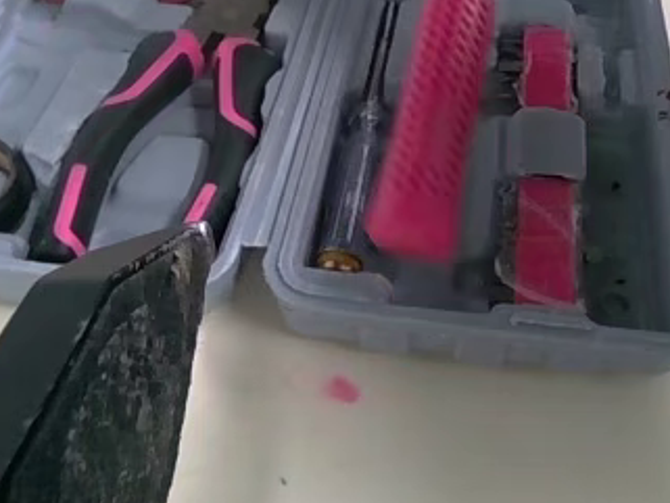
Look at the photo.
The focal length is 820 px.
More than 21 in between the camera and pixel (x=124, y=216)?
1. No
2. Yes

1

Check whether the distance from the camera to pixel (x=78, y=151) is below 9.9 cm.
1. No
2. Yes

1

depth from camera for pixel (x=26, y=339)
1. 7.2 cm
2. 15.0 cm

1

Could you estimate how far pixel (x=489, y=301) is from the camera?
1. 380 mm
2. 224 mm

2

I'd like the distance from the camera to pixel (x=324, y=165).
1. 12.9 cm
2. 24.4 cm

2

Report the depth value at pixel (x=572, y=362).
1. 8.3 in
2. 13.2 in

1

